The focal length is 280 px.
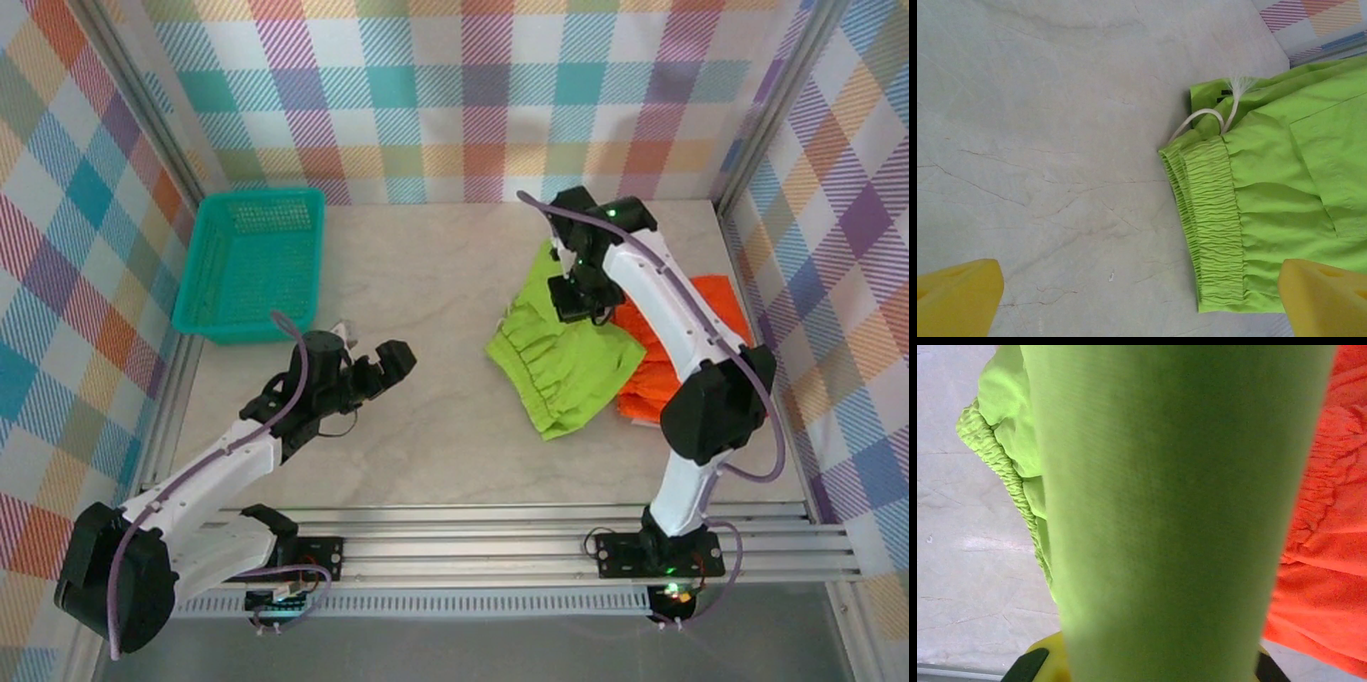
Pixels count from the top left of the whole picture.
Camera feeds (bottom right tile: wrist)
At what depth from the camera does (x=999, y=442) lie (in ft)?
0.598

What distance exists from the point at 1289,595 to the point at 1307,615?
0.091 feet

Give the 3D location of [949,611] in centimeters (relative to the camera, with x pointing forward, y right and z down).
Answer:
(30.3, -21.0, 10.8)

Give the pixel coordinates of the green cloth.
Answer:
(1177, 521)

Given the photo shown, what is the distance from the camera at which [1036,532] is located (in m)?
0.206

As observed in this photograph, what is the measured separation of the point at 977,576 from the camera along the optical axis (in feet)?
0.955

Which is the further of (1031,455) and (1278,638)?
(1278,638)

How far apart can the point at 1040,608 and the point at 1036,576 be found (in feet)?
0.132

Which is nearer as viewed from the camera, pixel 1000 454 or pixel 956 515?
pixel 1000 454

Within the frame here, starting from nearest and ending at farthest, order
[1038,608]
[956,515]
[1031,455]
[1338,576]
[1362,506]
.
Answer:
[1031,455], [1362,506], [1338,576], [956,515], [1038,608]

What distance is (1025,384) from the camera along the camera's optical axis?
0.142 metres

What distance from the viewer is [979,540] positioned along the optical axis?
27.9 centimetres

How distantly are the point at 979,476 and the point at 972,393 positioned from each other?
7.3 centimetres

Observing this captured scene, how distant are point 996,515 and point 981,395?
0.139 meters

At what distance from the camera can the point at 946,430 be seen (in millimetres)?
245

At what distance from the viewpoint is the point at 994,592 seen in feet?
0.978

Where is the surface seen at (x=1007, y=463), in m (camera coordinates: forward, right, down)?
(0.189, -0.090, -0.035)

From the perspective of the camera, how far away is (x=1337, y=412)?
167mm
